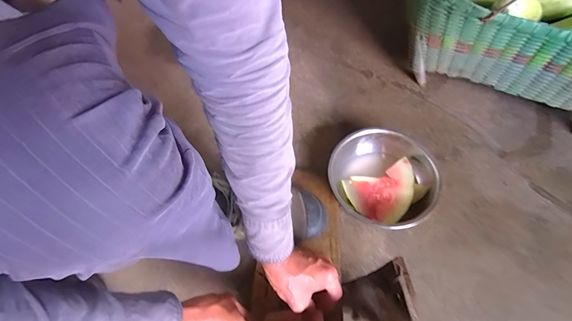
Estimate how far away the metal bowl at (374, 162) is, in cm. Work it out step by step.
Opposite edges: (328, 178), (440, 178)
Real span: about 20.7 cm
Span in pixels = 440 - 328 = 112 px
Focal length: about 330 px
Distance = focal length * real span / span in pixels = 330 * 20.7 / 112 = 61.0 cm
